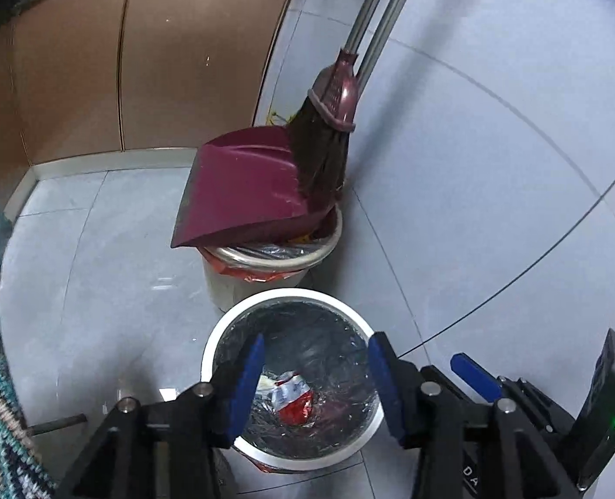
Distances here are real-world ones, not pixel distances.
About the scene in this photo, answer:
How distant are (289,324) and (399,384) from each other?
34.9 cm

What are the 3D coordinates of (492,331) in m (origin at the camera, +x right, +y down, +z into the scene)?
(0.205, 0.088, 0.235)

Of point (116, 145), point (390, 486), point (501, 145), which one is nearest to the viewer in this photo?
point (501, 145)

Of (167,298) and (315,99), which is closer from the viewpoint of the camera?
(315,99)

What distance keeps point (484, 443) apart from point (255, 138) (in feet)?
1.826

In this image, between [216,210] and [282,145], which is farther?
[282,145]

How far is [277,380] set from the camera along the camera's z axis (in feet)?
1.442

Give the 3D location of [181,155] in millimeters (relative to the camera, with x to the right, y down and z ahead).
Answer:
(-437, -331, 816)

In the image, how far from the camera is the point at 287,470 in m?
0.229

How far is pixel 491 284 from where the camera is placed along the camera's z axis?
242 mm

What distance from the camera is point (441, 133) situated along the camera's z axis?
30.2 centimetres

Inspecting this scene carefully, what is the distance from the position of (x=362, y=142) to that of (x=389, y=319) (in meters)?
0.333

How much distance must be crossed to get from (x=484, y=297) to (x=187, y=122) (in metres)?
0.886

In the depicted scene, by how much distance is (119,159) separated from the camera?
0.733 m

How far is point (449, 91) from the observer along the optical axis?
27.6cm

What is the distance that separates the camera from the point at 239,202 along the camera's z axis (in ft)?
1.283

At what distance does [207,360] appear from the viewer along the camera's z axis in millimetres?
282

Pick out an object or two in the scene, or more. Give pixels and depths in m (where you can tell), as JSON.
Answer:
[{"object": "maroon dustpan", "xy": [242, 192], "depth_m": 0.410}, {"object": "crumpled red wrapper", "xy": [293, 402], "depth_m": 0.421}, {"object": "white-rimmed trash bin", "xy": [292, 295], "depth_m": 0.372}, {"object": "white tissue", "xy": [263, 384]}]
